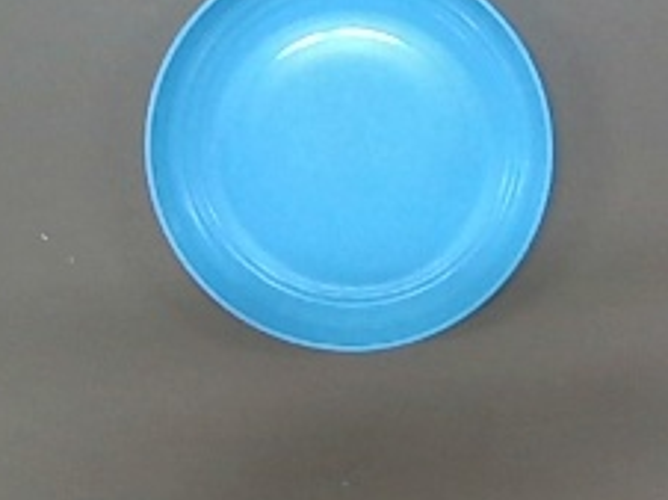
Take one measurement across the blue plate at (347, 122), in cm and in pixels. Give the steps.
Actual size ~ 19.7 cm
Opposite edges: (146, 149), (551, 149)
Size in the image = 551 - 146 = 405 px
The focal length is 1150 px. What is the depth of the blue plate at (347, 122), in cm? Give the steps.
Distance from the camera = focal length * actual size / size in the image = 1150 * 19.7 / 405 = 55.9 cm
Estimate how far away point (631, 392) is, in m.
0.608
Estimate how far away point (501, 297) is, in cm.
59.7
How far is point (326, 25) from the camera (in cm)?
56.1
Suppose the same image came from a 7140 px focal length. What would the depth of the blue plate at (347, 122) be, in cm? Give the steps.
Distance from the camera = focal length * actual size / size in the image = 7140 * 19.7 / 405 = 347.3 cm
